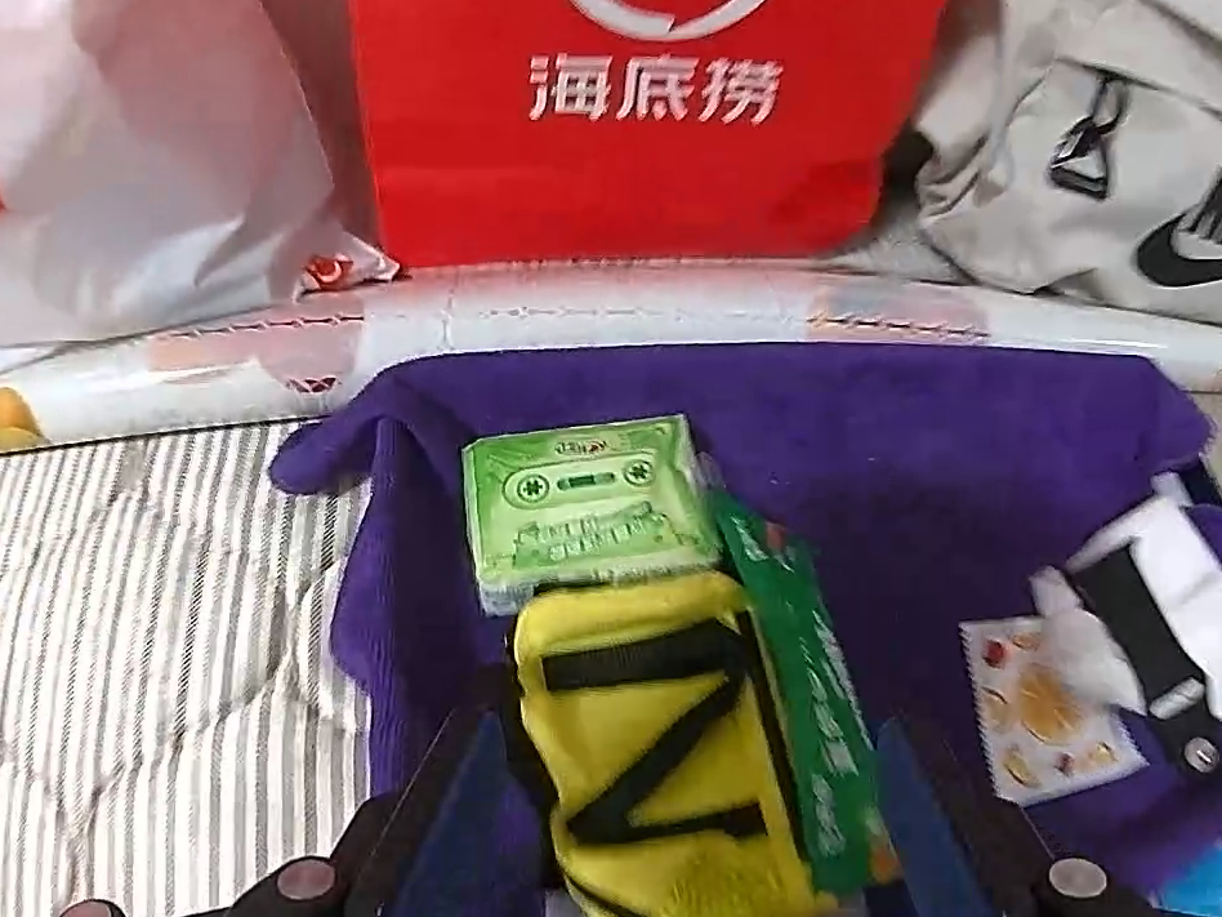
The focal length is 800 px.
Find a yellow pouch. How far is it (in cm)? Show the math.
Position in the image: (642, 688)
Edges: (554, 795), (779, 732)
Apparent size = √((779 - 554)² + (795 - 732)²) = 234 px
Real size ≈ 6.1 cm
Distance = focal length · real size / apparent size = 800 · 6.1 / 234 = 20.9 cm
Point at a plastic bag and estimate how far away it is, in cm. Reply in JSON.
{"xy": [84, 129], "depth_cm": 16.5}
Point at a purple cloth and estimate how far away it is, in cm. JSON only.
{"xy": [936, 479], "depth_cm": 29.5}
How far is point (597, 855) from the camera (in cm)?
17.5
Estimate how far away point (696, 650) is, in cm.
21.6
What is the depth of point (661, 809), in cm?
18.8
